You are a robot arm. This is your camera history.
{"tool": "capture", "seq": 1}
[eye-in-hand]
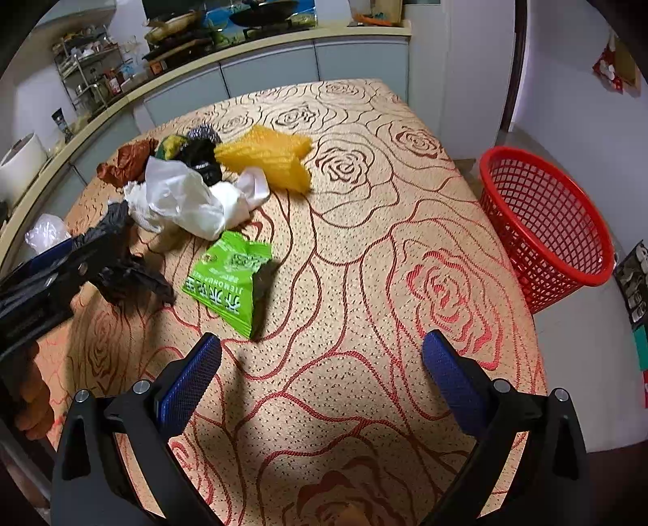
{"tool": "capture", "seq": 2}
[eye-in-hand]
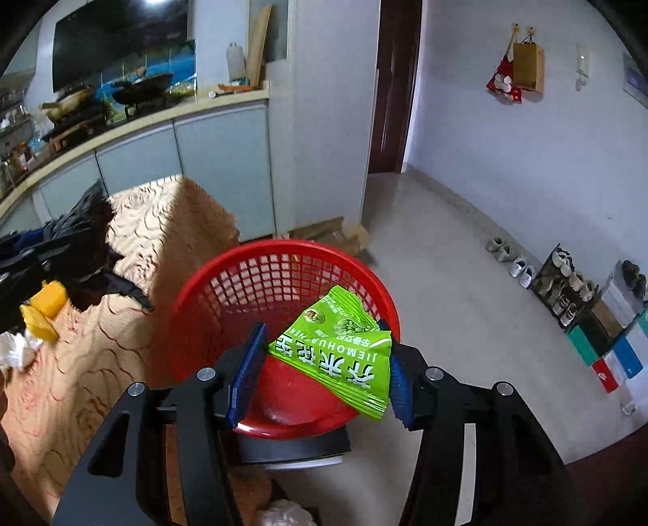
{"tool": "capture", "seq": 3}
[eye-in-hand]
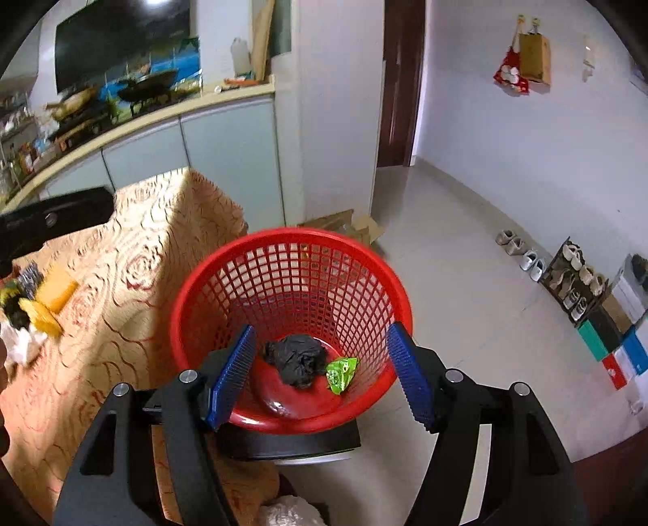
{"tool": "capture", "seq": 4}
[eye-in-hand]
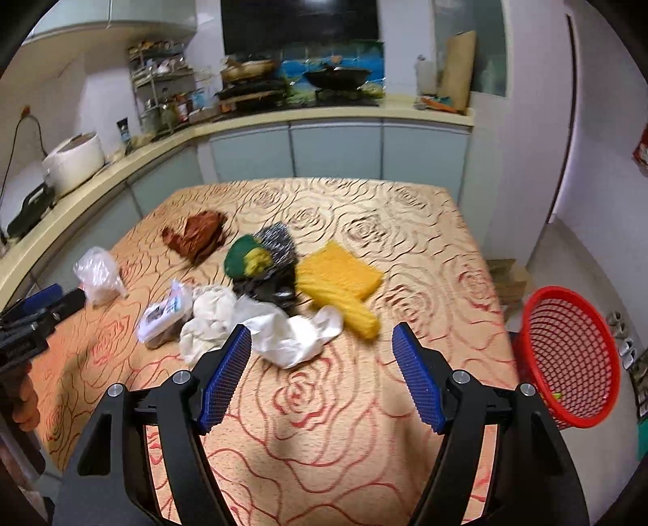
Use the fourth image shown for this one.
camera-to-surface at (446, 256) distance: 29.3 cm
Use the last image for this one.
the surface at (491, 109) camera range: 59.8 cm
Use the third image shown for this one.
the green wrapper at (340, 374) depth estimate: 29.8 cm
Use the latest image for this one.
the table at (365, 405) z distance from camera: 17.1 cm
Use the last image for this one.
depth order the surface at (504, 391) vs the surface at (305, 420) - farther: the surface at (305, 420)
